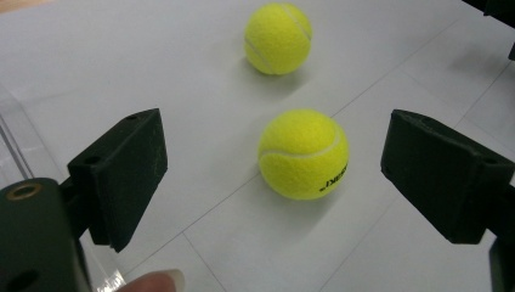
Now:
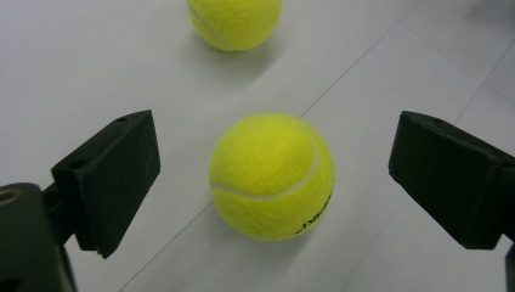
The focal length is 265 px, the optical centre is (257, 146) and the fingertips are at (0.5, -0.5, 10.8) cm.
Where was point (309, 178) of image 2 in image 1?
[333, 146]
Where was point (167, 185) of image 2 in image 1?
[219, 163]
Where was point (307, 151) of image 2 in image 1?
[332, 130]
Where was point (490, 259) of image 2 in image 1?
[474, 254]
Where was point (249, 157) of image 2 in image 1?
[293, 129]
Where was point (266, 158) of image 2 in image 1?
[305, 130]
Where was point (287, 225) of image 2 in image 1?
[316, 179]
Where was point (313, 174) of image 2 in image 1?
[335, 145]
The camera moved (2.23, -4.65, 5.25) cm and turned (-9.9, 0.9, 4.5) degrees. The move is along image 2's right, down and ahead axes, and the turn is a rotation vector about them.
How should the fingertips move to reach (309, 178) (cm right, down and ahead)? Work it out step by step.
Match in image 1: (333, 146)
Lens distortion: small
Corrected for the turn = (333, 146) rotated by (9.9, -0.9, -4.5) degrees = (328, 94)
Disparity in y = 94 - 178 = -84 px
Pixels from centre = 94 - 146 = -52 px
Depth = (focal length × move down - pixels from centre × move ahead) / disparity = (265 × (-4.65) - (-52) × 5.25) / (-84) = (-1232.25 - (-273)) / (-84) = -959.25 / (-84) = 11.4 cm
Right of the camera = (x - centre x) × depth / focal length = (309 - 257) × 11.4 / 265 = 2.2 cm
Down from the camera = (y - centre y) × depth / focal length = (178 - 146) × 11.4 / 265 = 1.4 cm
Offset = (right, down, depth) - fingertips = (2.2, 1.4, 11.4) - (0.5, -0.5, 10.8) = (1.7, 1.9, 0.6) cm
If I closed now, would that point be between the fingertips? no
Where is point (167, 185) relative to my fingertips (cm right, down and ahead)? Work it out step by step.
Match in image 1: (219, 163)
Lens distortion: small
Corrected for the turn = (219, 163) rotated by (9.9, -0.9, -4.5) degrees = (214, 120)
Disparity in y = 120 - 185 = -65 px
Pixels from centre = 120 - 146 = -26 px
Depth = (focal length × move down - pixels from centre × move ahead) / disparity = (265 × (-4.65) - (-26) × 5.25) / (-65) = (-1232.25 - (-136.5)) / (-65) = -1095.75 / (-65) = 16.9 cm
Right of the camera = (x - centre x) × depth / focal length = (167 - 257) × 16.9 / 265 = -5.7 cm
Down from the camera = (y - centre y) × depth / focal length = (185 - 146) × 16.9 / 265 = 2.5 cm
Offset = (right, down, depth) - fingertips = (-5.7, 2.5, 16.9) - (0.5, -0.5, 10.8) = (-6.2, 3.0, 6.1) cm
If I closed now, would that point be between the fingertips? no
